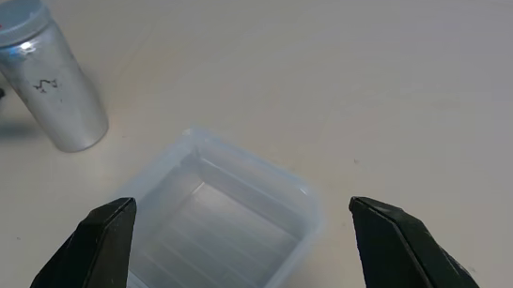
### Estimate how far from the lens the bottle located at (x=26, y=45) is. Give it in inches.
9.7 in

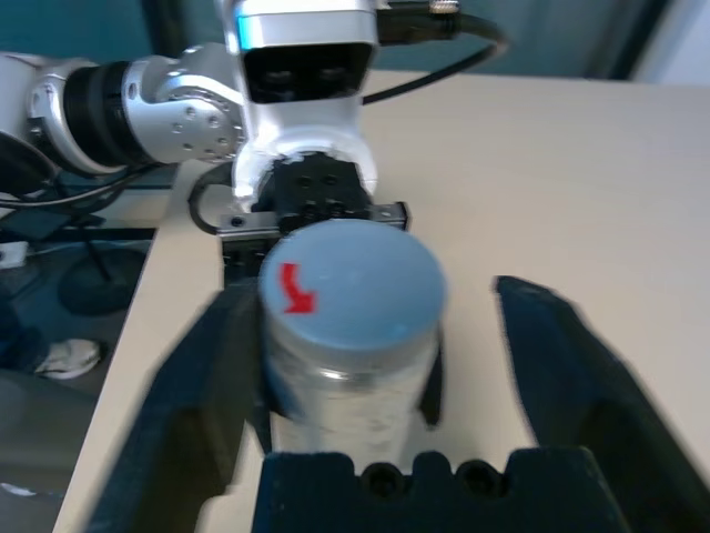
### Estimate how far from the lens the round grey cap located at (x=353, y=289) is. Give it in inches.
4.4 in

